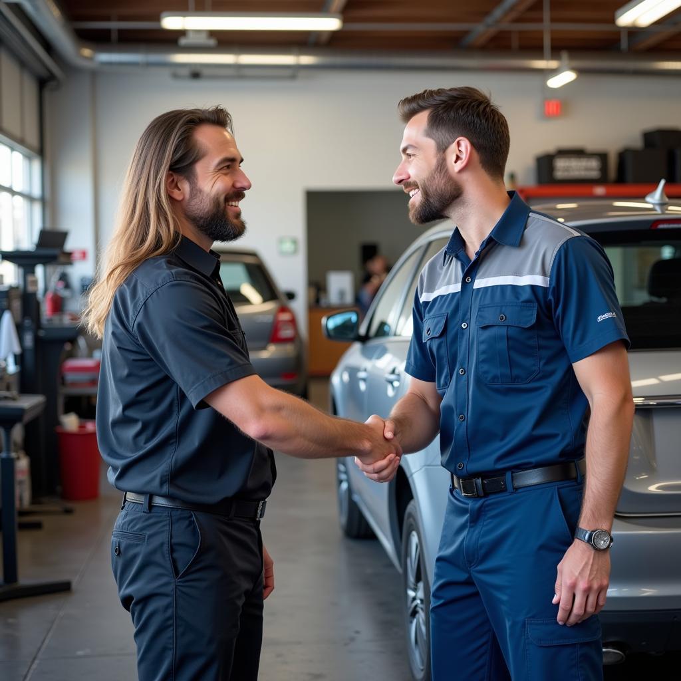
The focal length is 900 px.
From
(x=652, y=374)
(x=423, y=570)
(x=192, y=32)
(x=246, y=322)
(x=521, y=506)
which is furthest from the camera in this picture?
(x=192, y=32)

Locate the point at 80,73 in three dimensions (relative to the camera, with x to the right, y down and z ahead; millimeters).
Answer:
(-3644, -3747, 12633)

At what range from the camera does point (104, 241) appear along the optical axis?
1298 cm

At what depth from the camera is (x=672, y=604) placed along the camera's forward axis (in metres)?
2.34

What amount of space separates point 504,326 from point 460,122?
50 cm

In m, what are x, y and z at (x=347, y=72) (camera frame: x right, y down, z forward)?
(0.10, -3.88, 13.03)

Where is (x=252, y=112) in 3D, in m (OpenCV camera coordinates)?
(-1.27, -3.29, 12.95)

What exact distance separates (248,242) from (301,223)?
2.71 ft

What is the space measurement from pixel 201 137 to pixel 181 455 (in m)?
0.76

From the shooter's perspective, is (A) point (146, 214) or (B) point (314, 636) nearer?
(A) point (146, 214)

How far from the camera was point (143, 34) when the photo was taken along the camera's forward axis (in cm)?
1267

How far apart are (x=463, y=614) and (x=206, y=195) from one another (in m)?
1.13

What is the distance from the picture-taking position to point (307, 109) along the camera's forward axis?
1305cm

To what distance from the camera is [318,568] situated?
475 cm

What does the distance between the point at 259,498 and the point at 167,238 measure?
0.62 meters

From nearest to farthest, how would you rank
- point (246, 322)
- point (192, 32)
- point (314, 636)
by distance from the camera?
1. point (314, 636)
2. point (246, 322)
3. point (192, 32)

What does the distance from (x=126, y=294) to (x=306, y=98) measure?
458 inches

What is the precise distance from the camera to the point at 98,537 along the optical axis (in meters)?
5.55

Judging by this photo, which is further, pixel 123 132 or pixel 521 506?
pixel 123 132

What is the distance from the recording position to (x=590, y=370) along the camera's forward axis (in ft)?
6.04

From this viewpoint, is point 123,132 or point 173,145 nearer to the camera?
point 173,145

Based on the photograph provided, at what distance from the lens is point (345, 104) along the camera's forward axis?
43.0 ft

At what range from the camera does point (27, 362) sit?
6.46 meters
